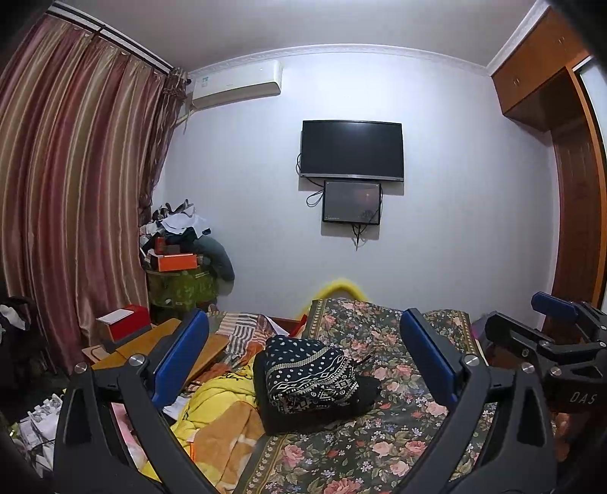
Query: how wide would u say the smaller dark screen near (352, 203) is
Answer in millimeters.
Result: 402 millimeters
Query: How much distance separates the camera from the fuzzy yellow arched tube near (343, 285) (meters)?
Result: 1.651 meters
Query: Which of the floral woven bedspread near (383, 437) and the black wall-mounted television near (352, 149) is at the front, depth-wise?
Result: the floral woven bedspread
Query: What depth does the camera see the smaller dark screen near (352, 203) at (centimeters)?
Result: 152.8 centimeters
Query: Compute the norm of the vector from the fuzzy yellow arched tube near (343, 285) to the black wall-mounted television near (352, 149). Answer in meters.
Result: 0.968 meters
